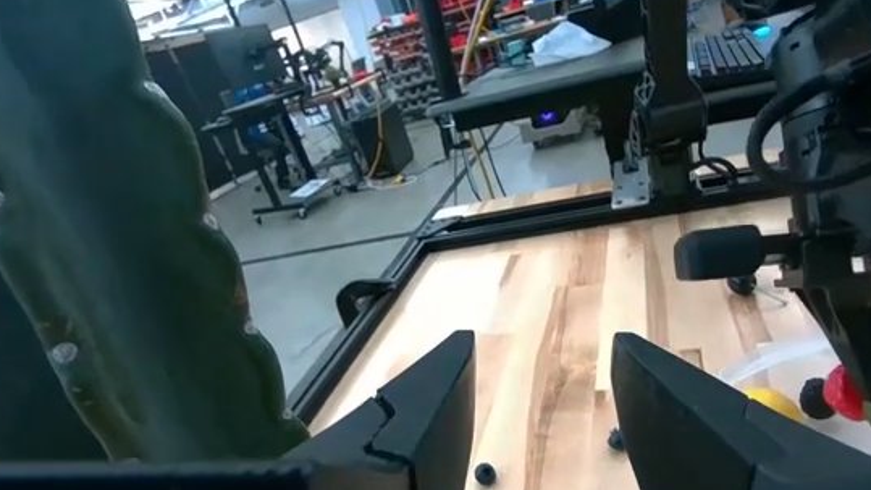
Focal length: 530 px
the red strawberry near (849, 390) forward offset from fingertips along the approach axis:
188 mm
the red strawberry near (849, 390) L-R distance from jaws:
214 mm to the right
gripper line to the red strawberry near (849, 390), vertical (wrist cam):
135 mm down
